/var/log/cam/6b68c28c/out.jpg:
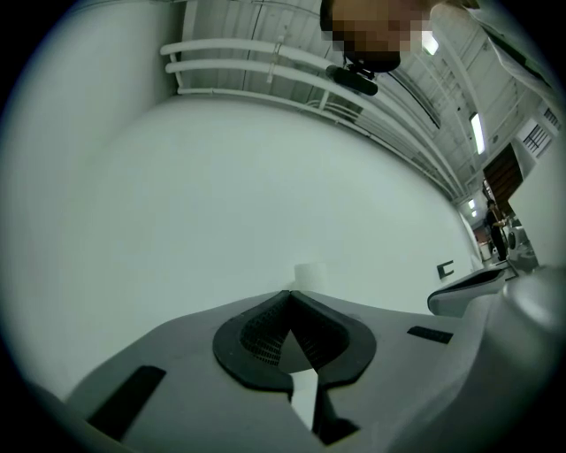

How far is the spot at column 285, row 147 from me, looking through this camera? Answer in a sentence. The range from the camera to the spot at column 285, row 147 is 0.590 m.
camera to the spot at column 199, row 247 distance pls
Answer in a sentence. The estimated depth of the spot at column 199, row 247 from the camera is 0.289 m.
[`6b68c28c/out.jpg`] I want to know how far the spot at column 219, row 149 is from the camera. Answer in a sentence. The range from the camera to the spot at column 219, row 149 is 0.467 m.
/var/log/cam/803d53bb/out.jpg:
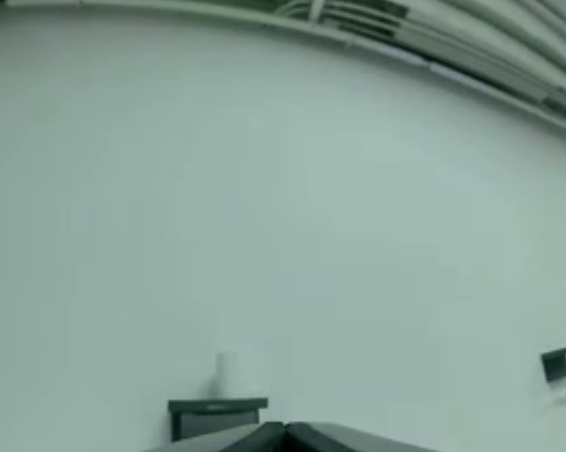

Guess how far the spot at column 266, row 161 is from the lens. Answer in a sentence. In camera coordinates, the spot at column 266, row 161 has a depth of 0.893 m.
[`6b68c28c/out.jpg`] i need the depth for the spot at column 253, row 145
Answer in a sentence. Along the camera's viewing axis, the spot at column 253, row 145 is 0.534 m out.
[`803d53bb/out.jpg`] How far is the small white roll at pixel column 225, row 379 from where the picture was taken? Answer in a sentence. The distance between the lens and the small white roll at pixel column 225, row 379 is 0.533 m.
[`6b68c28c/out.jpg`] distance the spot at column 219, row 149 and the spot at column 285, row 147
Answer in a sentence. The direct distance between the spot at column 219, row 149 and the spot at column 285, row 147 works out to 0.301 m.
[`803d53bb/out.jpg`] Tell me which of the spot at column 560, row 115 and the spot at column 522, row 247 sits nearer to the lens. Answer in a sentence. Depth-wise, of the spot at column 560, row 115 and the spot at column 522, row 247, the nearer is the spot at column 522, row 247.
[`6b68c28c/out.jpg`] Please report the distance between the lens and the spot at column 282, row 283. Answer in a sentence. Seen from the camera, the spot at column 282, row 283 lies at a depth of 0.304 m.
